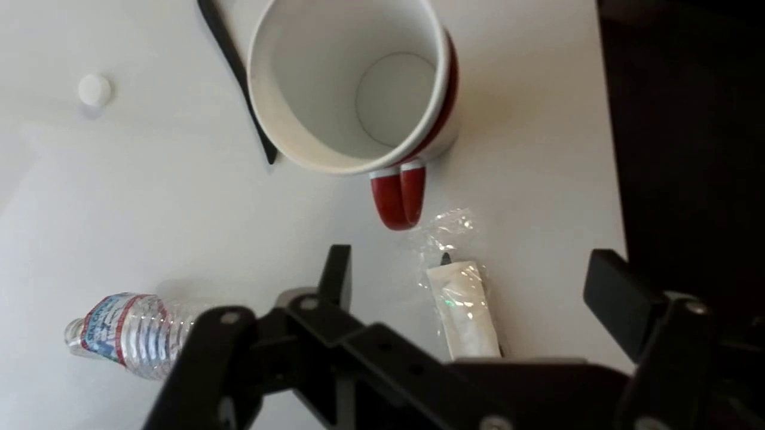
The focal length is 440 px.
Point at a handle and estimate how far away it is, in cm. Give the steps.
Position in the image: (398, 199)
Endpoints: (375, 204), (423, 191)
Apparent span = √((423 - 375)² + (204 - 191)²) = 50 px
Actual span ≈ 3.0 cm
Distance = focal length × actual span / apparent span = 440 × 3.0 / 50 = 26.4 cm
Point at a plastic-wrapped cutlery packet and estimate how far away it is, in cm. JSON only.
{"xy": [466, 310], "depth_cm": 31.0}
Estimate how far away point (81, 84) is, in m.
0.40
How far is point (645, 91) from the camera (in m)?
1.04
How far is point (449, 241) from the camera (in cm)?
32.6
